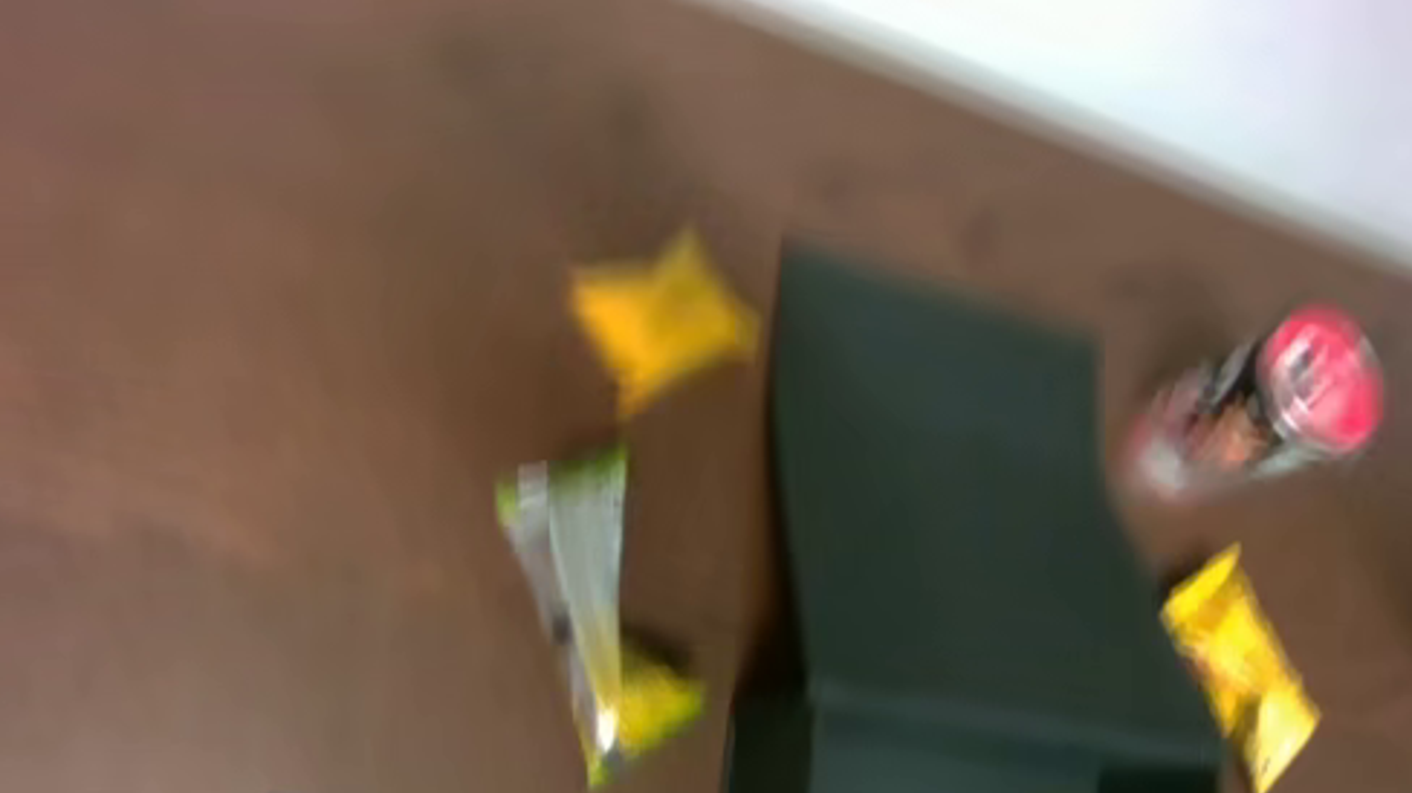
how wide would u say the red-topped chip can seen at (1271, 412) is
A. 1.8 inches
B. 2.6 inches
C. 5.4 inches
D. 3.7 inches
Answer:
B
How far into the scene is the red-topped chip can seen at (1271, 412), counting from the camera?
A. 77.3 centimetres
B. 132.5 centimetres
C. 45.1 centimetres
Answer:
C
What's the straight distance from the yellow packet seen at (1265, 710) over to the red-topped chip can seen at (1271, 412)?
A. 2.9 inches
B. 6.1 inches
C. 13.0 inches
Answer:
B
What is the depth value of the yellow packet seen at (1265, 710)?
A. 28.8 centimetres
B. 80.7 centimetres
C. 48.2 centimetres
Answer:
C
